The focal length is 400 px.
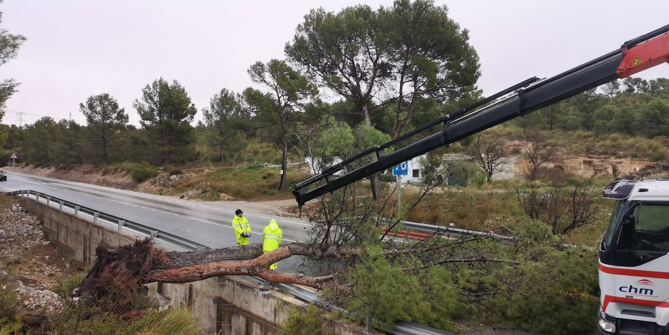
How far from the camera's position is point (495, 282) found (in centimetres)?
587

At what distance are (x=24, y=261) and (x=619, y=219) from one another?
62.0ft

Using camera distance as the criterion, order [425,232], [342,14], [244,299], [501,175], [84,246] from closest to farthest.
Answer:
[244,299] → [425,232] → [84,246] → [342,14] → [501,175]

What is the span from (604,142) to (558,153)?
547 cm

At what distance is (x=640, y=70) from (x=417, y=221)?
37.8ft

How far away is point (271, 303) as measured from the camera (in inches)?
252

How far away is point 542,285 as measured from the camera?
5443mm

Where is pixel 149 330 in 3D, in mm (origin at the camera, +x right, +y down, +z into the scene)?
(-2712, 2393, 5856)

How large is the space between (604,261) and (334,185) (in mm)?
4162

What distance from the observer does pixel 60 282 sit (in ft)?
33.5

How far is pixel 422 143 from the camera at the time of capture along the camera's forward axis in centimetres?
617

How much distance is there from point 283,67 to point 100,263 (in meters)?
19.6

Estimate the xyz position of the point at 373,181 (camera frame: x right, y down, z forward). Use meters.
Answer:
(1.22, 0.43, 12.45)

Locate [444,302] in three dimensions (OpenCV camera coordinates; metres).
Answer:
(1.47, 1.80, 5.34)

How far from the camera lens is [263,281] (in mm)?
7217

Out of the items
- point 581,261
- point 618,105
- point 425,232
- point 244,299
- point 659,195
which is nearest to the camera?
point 659,195

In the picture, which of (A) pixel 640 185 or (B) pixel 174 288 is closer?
(A) pixel 640 185

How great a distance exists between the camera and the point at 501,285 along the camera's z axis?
226 inches

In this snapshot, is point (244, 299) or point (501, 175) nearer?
point (244, 299)

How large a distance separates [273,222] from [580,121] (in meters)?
43.1

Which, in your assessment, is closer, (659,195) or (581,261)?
(659,195)

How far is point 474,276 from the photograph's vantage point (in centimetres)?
606

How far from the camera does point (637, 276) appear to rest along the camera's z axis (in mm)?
4338
